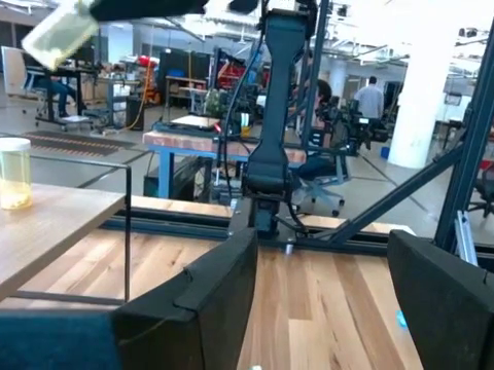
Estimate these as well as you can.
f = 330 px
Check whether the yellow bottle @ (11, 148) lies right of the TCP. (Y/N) N
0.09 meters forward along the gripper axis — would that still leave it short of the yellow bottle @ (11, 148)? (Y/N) Y
